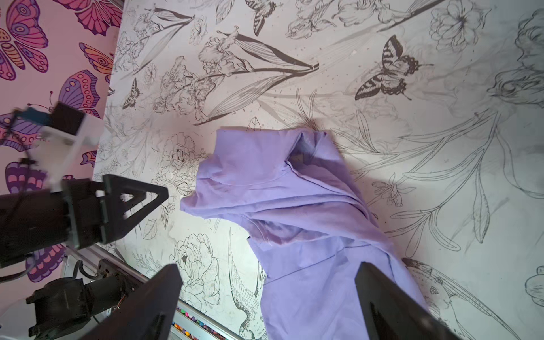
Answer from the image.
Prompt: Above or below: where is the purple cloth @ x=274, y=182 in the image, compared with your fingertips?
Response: Above

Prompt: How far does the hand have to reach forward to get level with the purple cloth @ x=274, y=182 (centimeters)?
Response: 17.6 centimetres

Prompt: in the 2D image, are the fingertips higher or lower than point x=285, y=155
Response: Lower

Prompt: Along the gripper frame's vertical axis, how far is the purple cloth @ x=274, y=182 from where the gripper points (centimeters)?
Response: Down: 5.4 centimetres

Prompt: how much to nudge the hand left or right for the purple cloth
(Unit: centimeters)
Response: Right: 0.9 centimetres

